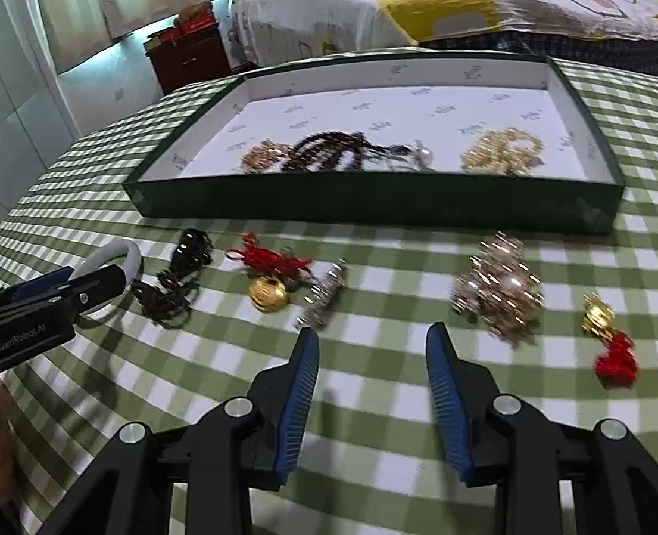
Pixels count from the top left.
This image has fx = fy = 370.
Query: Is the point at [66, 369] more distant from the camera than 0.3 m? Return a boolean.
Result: false
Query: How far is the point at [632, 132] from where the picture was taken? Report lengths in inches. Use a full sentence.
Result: Seen from the camera, the point at [632, 132] lies at a depth of 8.3 in.
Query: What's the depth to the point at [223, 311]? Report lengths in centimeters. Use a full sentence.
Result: Relative to the camera, the point at [223, 311] sits at a depth of 18.4 cm.
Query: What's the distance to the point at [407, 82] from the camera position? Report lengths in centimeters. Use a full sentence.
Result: The distance between the lens and the point at [407, 82] is 32.0 cm.
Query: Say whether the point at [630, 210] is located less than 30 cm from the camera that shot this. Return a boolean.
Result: true
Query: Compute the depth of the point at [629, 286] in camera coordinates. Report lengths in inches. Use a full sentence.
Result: From where the picture was taken, the point at [629, 286] is about 5.2 in away.
